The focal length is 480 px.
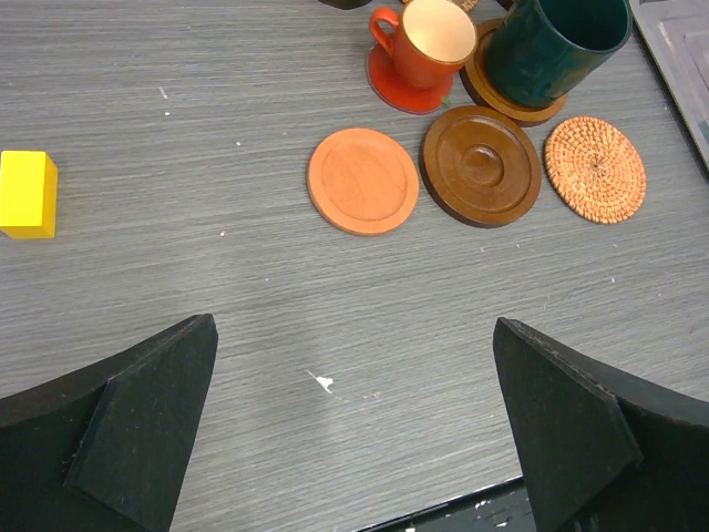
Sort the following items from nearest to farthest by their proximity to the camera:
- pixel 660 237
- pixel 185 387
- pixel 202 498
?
pixel 185 387 < pixel 202 498 < pixel 660 237

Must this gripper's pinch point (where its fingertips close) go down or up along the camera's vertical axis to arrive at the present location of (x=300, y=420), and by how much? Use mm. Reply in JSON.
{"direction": "down", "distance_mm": 86}

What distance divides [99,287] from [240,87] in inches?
7.27

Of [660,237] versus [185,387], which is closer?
[185,387]

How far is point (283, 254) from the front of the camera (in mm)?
351

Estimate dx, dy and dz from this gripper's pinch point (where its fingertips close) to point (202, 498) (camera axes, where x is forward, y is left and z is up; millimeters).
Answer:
(149, 94, -127)

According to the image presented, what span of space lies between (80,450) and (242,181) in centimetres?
29.8

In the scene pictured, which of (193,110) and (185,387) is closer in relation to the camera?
(185,387)

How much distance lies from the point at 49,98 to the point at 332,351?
0.270 m

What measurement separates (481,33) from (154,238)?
1.117 feet

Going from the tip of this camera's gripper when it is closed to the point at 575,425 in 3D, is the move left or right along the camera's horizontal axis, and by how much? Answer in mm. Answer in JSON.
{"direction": "right", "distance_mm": 44}

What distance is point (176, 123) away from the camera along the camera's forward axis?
14.05 inches

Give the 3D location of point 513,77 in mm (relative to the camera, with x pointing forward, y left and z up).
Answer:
(403, -135, 161)

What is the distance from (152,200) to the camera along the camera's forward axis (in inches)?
13.32

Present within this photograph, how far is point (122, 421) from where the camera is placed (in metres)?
0.091

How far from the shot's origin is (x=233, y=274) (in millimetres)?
338

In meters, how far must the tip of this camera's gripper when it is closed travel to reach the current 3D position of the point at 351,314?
0.203

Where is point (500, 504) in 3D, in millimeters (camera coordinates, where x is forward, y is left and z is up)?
(342, -105, -172)

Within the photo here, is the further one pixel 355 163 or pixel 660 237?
pixel 660 237

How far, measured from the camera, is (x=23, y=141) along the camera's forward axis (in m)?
0.328

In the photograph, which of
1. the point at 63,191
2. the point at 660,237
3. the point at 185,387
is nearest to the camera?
the point at 185,387

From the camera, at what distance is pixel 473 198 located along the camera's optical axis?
390 mm

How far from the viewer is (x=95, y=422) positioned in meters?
0.082

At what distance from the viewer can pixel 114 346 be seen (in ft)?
1.014

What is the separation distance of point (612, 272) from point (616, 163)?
0.107m

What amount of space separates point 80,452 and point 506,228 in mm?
373

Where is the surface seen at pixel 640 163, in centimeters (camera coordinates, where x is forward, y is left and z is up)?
(45.1, -27.5, 9.8)
